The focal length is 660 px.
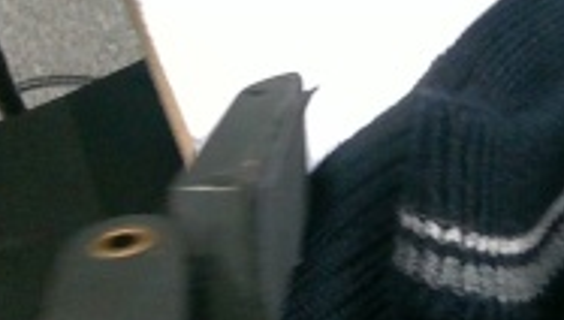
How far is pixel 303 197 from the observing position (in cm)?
9.4

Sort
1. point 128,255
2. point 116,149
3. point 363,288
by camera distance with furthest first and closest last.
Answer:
1. point 116,149
2. point 363,288
3. point 128,255

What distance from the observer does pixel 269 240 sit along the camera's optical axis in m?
0.078

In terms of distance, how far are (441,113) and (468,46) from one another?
1.4 cm

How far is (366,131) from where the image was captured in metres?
0.097

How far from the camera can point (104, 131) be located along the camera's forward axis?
7.04 inches

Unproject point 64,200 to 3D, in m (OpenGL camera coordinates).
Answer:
(-0.050, -0.009, -0.169)

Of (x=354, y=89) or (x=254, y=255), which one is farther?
(x=354, y=89)

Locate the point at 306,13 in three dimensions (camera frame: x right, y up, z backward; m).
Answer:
(0.005, 0.028, -0.127)

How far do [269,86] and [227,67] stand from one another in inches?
1.16

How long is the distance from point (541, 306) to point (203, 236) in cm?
4.5

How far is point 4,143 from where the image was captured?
18.0 cm

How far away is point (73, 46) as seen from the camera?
0.918 m

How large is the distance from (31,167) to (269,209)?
0.114 meters

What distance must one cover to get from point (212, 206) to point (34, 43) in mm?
917

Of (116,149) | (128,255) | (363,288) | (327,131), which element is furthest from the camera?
(116,149)

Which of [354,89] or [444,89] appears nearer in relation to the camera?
[444,89]

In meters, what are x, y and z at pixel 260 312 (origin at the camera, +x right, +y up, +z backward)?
(-0.002, -0.017, -0.075)

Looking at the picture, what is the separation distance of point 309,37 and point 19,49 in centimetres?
87.0

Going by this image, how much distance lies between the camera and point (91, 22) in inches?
36.60

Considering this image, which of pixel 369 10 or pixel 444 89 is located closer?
pixel 444 89

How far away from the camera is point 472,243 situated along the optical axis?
0.317 feet

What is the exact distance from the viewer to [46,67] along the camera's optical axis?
0.907m
